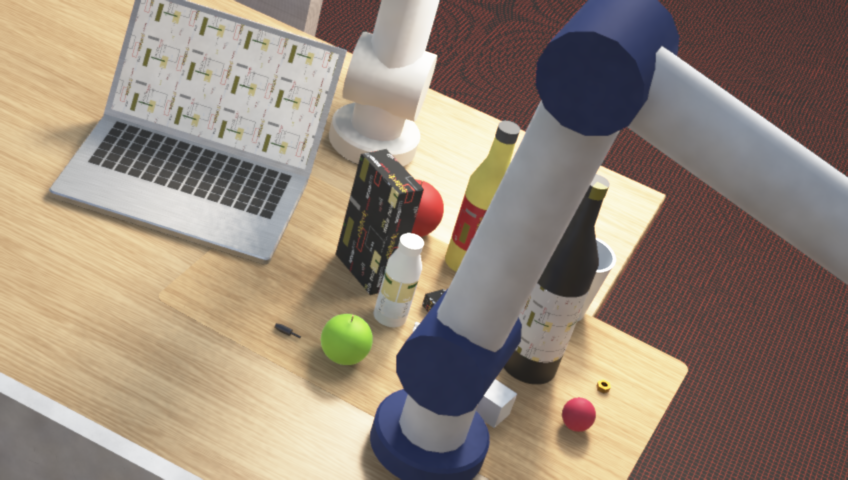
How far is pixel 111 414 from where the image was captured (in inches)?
66.50

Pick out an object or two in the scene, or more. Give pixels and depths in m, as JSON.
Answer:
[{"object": "cube", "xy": [496, 404], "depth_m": 1.801}, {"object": "ball", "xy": [578, 414], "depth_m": 1.822}]

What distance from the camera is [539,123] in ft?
4.755

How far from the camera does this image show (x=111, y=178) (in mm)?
2008

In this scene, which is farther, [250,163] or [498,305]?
[250,163]

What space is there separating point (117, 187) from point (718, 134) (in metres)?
0.932

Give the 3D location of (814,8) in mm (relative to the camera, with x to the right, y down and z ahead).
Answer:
(1319, -782, 4988)

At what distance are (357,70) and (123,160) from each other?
1.167 feet

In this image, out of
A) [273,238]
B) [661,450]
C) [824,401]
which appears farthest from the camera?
[824,401]

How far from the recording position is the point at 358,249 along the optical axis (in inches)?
77.23

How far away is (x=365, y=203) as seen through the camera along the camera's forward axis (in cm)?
192.5

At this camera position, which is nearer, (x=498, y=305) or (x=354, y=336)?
(x=498, y=305)

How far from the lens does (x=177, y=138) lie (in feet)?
6.943

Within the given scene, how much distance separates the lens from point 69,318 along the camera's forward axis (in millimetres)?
1795

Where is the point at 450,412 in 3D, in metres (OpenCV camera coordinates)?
(0.029, 0.192, 1.643)

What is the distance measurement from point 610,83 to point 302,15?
186.0cm

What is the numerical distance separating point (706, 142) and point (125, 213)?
88.3 centimetres

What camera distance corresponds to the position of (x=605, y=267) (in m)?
2.001
